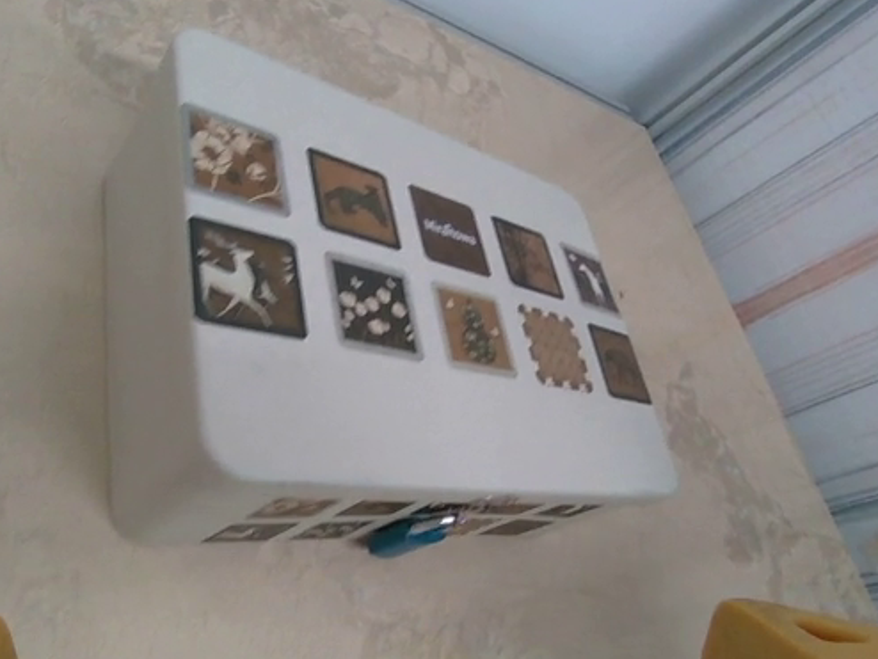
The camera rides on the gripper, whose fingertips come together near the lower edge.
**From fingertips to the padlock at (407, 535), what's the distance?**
7.6 in

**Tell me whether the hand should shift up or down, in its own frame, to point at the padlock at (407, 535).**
down

